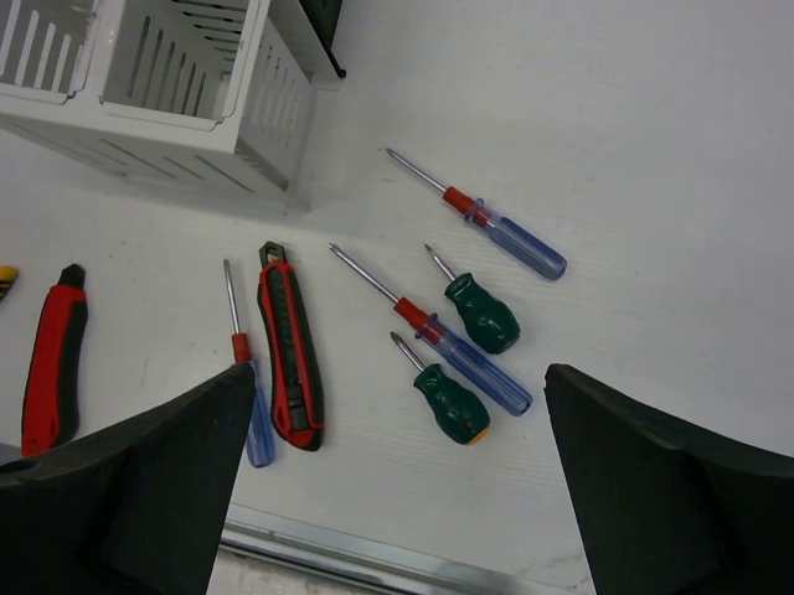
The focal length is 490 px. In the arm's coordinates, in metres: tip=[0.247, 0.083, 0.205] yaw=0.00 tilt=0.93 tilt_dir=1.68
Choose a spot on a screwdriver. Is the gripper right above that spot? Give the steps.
Screwdriver: pixel (503, 229)
Going straight down, the gripper lands at: (440, 357)
Error right in the picture ≈ 0.046 m
Error up in the picture ≈ 0.089 m
Picture right, in the arm's axes = (cos(yaw), sin(yaw)) = (cos(0.00), sin(0.00)) = (1.000, 0.000)
Picture up, in the arm's axes = (-sin(yaw), cos(yaw)) = (0.000, 1.000)
Move = error right × picture right + error up × picture up = 0.046 × (1.000, 0.000) + 0.089 × (0.000, 1.000) = (0.046, 0.089) m
New position = tip + move = (0.247, 0.083) + (0.046, 0.089) = (0.293, 0.172) m
Distance to move = √(0.046² + 0.089²) = 0.100 m
Lined up (within 0.02 m)? 0.100 ≥ 0.02, so no
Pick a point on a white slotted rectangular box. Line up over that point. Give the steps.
White slotted rectangular box: pixel (171, 92)
Going straight down, the gripper lands at: (440, 357)
Error right in the picture ≈ -0.174 m
Error up in the picture ≈ 0.181 m
Picture right, in the arm's axes = (cos(yaw), sin(yaw)) = (cos(0.00), sin(0.00)) = (1.000, 0.000)
Picture up, in the arm's axes = (-sin(yaw), cos(yaw)) = (0.000, 1.000)
Move = error right × picture right + error up × picture up = -0.174 × (1.000, 0.000) + 0.181 × (0.000, 1.000) = (-0.174, 0.181) m
New position = tip + move = (0.247, 0.083) + (-0.174, 0.181) = (0.073, 0.264) m
Distance to move = √((-0.174)² + 0.181²) = 0.251 m
Lined up before moving (within 0.02 m)? 0.251 ≥ 0.02, so no
